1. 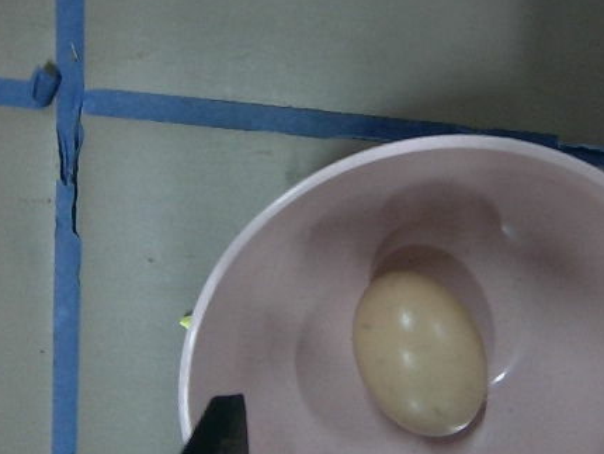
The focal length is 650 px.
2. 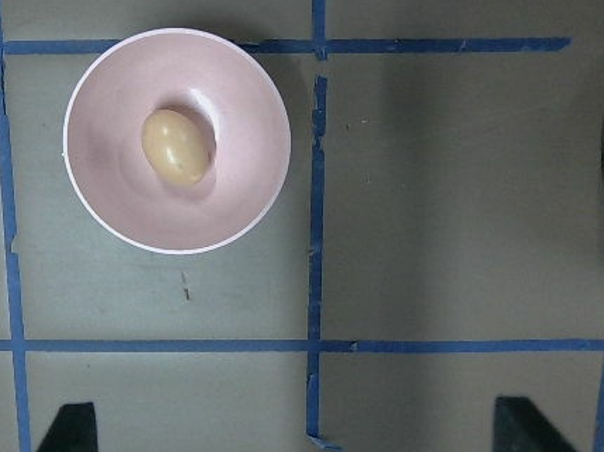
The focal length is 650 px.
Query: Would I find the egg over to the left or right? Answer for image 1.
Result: Right
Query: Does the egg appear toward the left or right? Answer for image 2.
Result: Left
